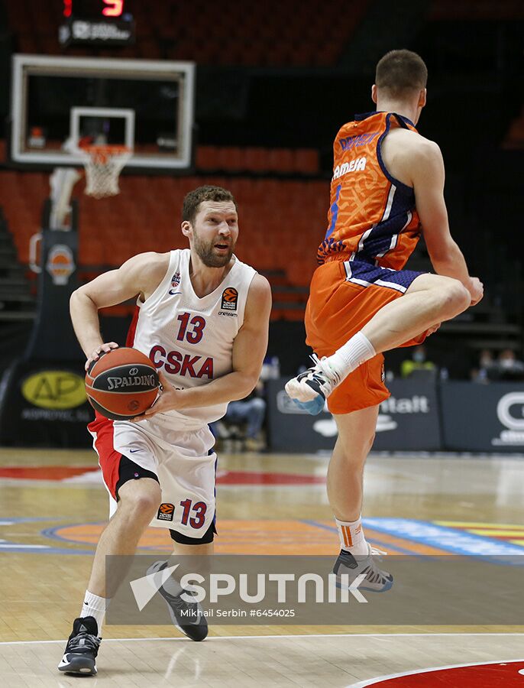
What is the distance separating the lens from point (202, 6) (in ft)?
145

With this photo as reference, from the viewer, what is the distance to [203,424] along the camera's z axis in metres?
9.05

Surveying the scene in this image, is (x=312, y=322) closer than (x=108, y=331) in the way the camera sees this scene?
Yes

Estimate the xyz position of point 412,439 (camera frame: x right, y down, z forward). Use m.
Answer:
(2.17, 1.37, 30.58)

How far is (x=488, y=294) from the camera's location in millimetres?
41781

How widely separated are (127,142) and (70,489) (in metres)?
8.69

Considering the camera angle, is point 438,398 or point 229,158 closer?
point 438,398

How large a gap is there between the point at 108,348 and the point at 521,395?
23.1m

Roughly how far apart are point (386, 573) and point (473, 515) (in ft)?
25.8

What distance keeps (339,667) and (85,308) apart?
1.82 m

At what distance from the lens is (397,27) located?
42.0m

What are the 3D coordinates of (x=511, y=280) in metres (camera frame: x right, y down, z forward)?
(4.88, -1.23, 41.66)

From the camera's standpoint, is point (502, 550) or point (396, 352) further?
point (396, 352)

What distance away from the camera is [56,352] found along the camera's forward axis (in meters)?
29.8

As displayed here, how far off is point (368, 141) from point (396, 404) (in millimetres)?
21380

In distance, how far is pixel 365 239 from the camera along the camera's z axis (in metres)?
9.26

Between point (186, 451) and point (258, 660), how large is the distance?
1.02m

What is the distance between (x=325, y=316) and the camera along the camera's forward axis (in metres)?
9.35

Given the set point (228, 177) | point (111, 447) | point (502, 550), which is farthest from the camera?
point (228, 177)

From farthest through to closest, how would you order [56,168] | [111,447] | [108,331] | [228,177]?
[228,177], [108,331], [56,168], [111,447]

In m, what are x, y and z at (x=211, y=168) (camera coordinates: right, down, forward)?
(-1.03, -3.63, 44.03)

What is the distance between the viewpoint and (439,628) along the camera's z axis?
956cm

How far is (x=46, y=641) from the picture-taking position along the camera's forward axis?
28.2 ft
